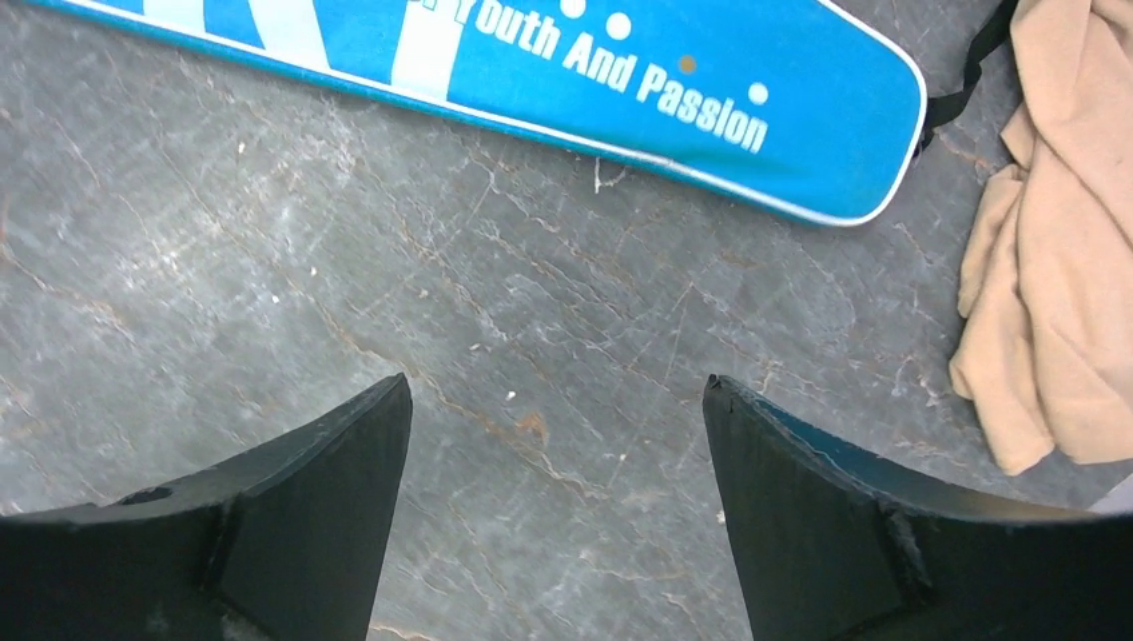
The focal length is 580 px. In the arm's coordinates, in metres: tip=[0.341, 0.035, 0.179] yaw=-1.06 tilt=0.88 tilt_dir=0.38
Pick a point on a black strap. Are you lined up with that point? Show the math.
Black strap: at (946, 106)
Spot straight below the gripper: (513, 349)
Error right in the image ≈ 0.244 m
Error up in the image ≈ 0.136 m
Image right, in the arm's axes = (cos(yaw), sin(yaw)) = (cos(-1.06), sin(-1.06)) = (0.489, -0.872)
Image up, in the arm's axes = (-sin(yaw), cos(yaw)) = (0.872, 0.489)
Move = error right * image right + error up * image up = 0.244 * (0.489, -0.872) + 0.136 * (0.872, 0.489) = (0.238, -0.146) m
Target = tip + move = (0.341, 0.035) + (0.238, -0.146) = (0.579, -0.111) m
Length of the move = sqrt(0.238^2 + (-0.146)^2) = 0.279 m
Lined up (within 0.02 m)? 0.279 >= 0.02, so no
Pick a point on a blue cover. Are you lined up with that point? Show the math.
Blue cover: at (752, 96)
Spot straight below the gripper: (513, 349)
Error right in the image ≈ 0.116 m
Error up in the image ≈ 0.127 m
Image right, in the arm's axes = (cos(yaw), sin(yaw)) = (cos(-1.06), sin(-1.06)) = (0.489, -0.872)
Image up, in the arm's axes = (-sin(yaw), cos(yaw)) = (0.872, 0.489)
Move = error right * image right + error up * image up = 0.116 * (0.489, -0.872) + 0.127 * (0.872, 0.489) = (0.167, -0.039) m
Target = tip + move = (0.341, 0.035) + (0.167, -0.039) = (0.508, -0.004) m
Length of the move = sqrt(0.167^2 + (-0.039)^2) = 0.171 m
Lined up (within 0.02 m)? 0.171 >= 0.02, so no
